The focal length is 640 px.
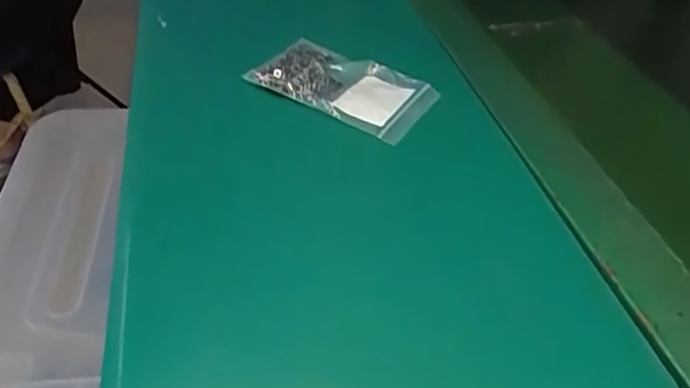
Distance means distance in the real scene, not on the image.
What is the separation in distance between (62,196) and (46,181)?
0.07 metres

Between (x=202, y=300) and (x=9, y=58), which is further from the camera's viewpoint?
(x=9, y=58)

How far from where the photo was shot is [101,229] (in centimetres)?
93.3

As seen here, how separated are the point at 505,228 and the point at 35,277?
667 mm

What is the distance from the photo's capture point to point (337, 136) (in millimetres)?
539

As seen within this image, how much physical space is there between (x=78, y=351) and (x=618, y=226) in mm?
593

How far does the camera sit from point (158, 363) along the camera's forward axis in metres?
0.78

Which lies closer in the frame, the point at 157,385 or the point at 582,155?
the point at 582,155

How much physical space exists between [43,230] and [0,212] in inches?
4.31

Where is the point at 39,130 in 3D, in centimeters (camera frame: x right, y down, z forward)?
(-53.7, -11.1, 112.4)

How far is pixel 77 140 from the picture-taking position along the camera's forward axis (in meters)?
1.05

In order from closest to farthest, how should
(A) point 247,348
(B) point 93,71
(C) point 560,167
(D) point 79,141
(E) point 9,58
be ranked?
(C) point 560,167
(A) point 247,348
(D) point 79,141
(E) point 9,58
(B) point 93,71

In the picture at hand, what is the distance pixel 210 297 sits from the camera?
0.75 m

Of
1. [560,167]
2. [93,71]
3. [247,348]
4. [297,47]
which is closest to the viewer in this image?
[297,47]

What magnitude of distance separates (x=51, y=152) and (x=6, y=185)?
0.09m

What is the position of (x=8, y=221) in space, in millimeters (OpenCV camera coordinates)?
(-506, 42, 962)

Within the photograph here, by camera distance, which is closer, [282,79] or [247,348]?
[282,79]

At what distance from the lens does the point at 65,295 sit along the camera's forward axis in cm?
83.6

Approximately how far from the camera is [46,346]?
0.77 meters

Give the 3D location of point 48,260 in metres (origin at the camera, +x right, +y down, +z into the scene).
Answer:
(-0.413, 0.093, 0.893)

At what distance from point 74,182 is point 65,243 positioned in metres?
0.13

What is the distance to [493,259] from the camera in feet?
1.75

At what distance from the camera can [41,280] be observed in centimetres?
86.6
